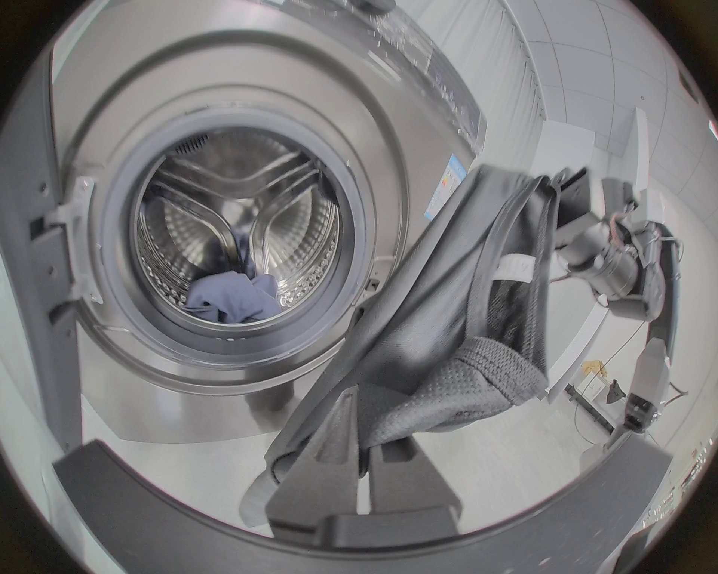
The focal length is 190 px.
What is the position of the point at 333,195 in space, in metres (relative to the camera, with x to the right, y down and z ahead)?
(-0.033, -0.115, 0.233)

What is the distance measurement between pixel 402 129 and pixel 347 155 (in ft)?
0.26

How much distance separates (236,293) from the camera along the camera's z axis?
0.33 metres

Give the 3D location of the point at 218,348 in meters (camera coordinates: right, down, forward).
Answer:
(-0.210, 0.094, 0.246)

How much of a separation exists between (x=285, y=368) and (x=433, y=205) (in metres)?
0.37

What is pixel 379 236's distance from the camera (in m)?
0.28

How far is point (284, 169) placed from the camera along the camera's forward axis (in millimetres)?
396

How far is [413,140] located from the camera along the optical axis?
20.7 cm

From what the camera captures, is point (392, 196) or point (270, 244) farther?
point (270, 244)

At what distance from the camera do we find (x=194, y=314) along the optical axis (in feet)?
0.86

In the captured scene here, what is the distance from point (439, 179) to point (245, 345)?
1.314 feet

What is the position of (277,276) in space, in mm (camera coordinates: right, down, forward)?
(-224, -25, 511)

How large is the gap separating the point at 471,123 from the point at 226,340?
1.726 ft

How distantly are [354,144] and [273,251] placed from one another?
0.36 m

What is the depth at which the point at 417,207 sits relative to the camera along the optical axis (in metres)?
0.28

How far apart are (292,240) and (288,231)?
27mm

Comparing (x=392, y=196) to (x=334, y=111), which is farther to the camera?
(x=392, y=196)

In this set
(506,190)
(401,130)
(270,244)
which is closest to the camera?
(506,190)

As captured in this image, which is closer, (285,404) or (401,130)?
(401,130)

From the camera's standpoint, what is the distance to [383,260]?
0.993ft

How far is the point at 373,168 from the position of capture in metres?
0.21

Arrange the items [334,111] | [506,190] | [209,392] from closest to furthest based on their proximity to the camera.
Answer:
1. [506,190]
2. [334,111]
3. [209,392]

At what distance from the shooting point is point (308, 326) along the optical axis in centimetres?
30.5
